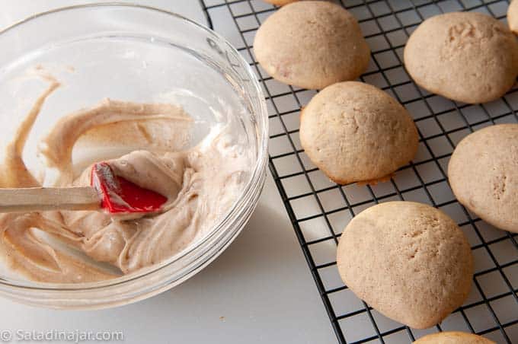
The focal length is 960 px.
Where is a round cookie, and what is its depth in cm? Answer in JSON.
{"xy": [407, 262], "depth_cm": 49.9}
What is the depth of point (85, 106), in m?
0.577
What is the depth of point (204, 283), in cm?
53.4
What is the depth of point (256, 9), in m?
0.659
